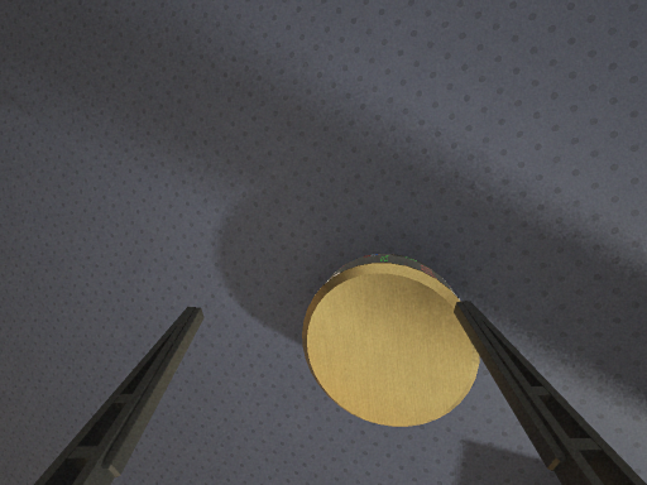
shift to point the fingers at the surface at (325, 28) (cm) = 0 left, 9 up
required lateral move for the can at (389, 341) = right
nearest fingertip candidate the surface at (528, 270) vs the surface at (133, 113) = surface at (528, 270)
Tool tip up/down in camera frame to the can at (389, 341) = down
